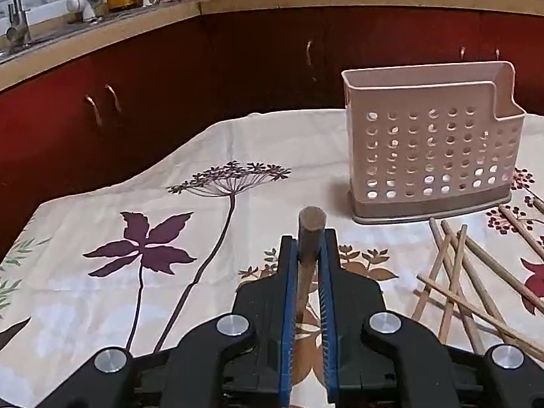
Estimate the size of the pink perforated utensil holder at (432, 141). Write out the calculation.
Real span: about 16.0 cm
Opposite edges: (431, 64), (441, 217)
Span in pixels = sqrt((441 - 431)^2 + (217 - 64)^2) = 153 px
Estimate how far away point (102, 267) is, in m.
0.360
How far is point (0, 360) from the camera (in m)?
0.240
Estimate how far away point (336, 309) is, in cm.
8.4
